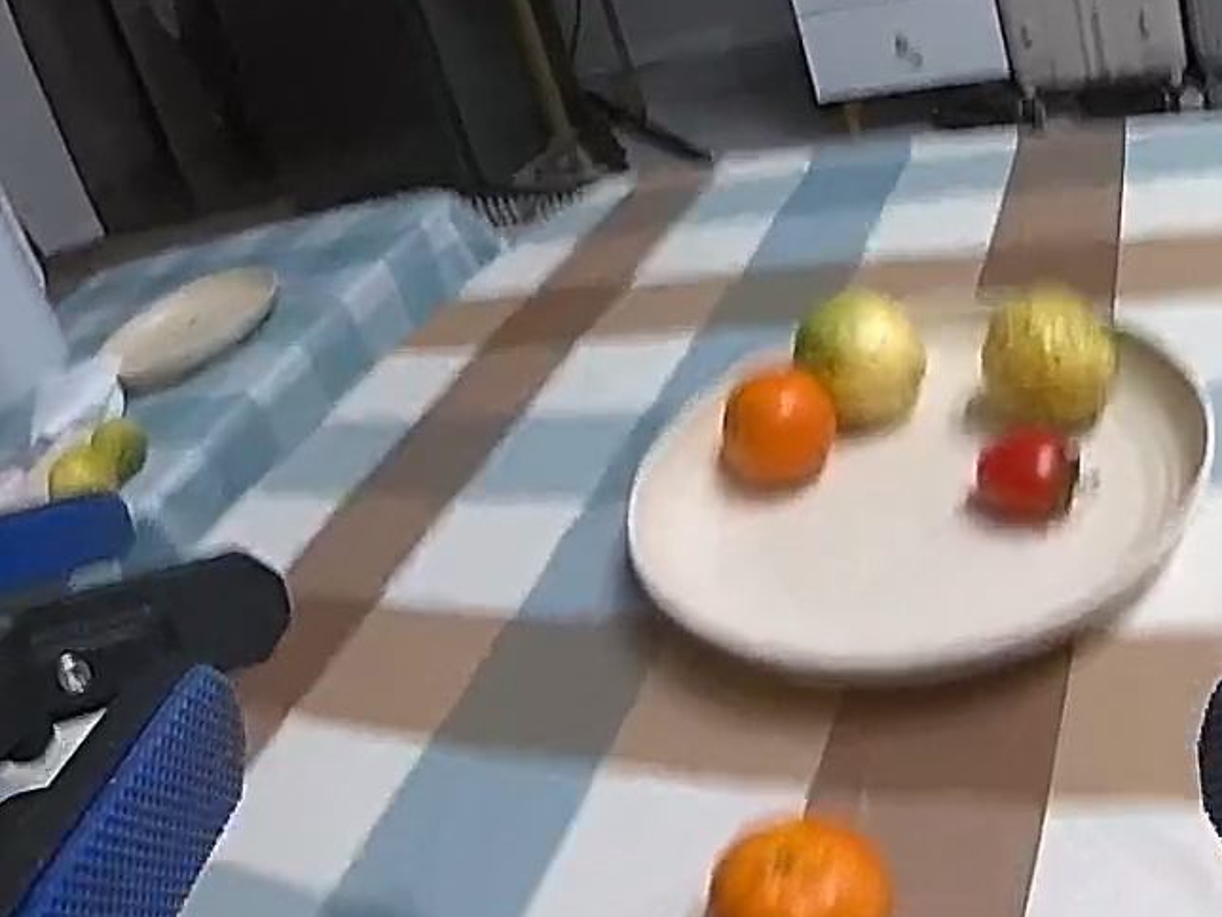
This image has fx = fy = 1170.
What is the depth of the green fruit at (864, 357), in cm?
43.4
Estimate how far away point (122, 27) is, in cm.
251.4
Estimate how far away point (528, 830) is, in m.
0.316
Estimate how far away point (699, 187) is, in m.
0.747
